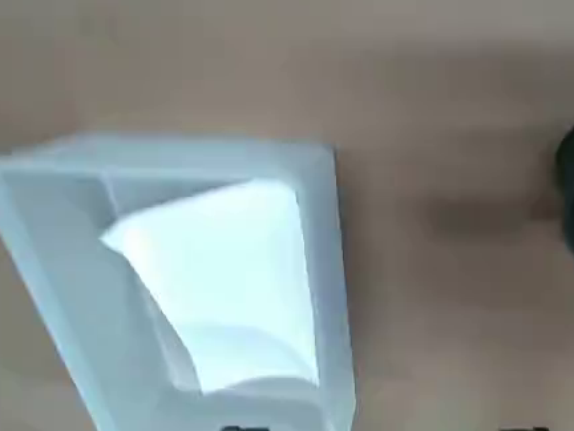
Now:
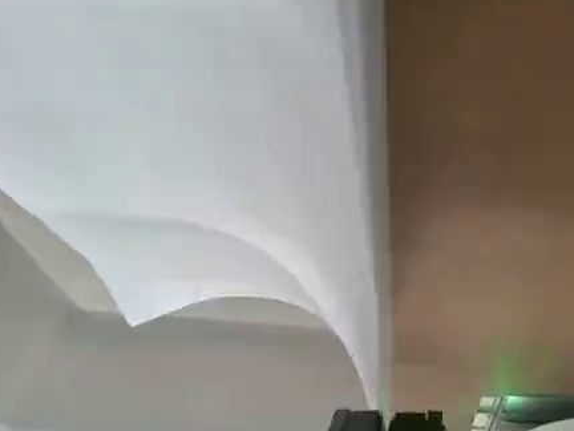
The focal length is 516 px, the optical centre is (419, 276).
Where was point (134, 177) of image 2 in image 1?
[229, 303]
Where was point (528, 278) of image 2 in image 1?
[430, 367]
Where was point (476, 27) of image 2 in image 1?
[380, 240]
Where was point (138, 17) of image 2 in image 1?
[247, 235]
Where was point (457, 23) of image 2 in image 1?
[372, 238]
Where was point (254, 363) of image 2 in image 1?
[273, 423]
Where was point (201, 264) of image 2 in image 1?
[252, 354]
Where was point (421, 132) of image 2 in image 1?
[363, 283]
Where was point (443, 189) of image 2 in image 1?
[376, 311]
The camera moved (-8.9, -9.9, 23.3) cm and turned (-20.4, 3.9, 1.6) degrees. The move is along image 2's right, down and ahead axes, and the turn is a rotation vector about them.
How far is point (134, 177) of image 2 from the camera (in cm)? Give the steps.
In image 1: (229, 303)
Lens distortion: small
Without the rotation = (229, 303) rotated by (20.4, -3.9, -1.6) degrees = (176, 119)
Shift in y = 119 - 177 = -58 px
Pixels from centre = 119 - 276 = -157 px
Depth = (focal length · move down - pixels from centre · move ahead) / shift = (516 · (-9.9) - (-157) · 23.3) / (-58) = (-5108.4 - (-3658.1)) / (-58) = -1450.3 / (-58) = 25.0 cm
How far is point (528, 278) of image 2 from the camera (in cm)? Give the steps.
In image 1: (430, 367)
Lens distortion: small
Without the rotation = (430, 367) rotated by (20.4, -3.9, -1.6) degrees = (394, 181)
Shift in x = 394 - 528 = -134 px
Pixels from centre = 394 - 419 = -25 px
Depth = (focal length · move right - pixels from centre · move ahead) / shift = (516 · (-8.9) - (-25) · 23.3) / (-134) = (-4592.4 - (-582.5)) / (-134) = -4009.9 / (-134) = 29.9 cm
